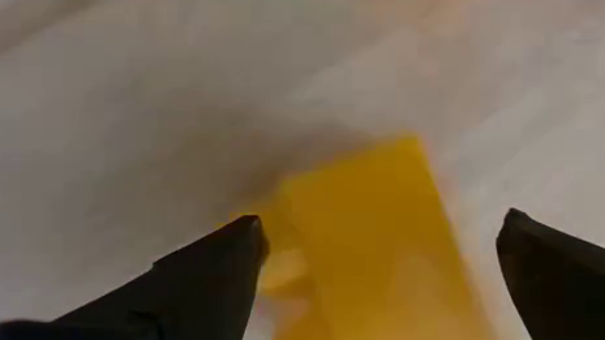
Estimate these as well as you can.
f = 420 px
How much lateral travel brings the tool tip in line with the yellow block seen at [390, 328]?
Right by 3 mm
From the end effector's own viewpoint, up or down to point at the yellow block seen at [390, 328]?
Down
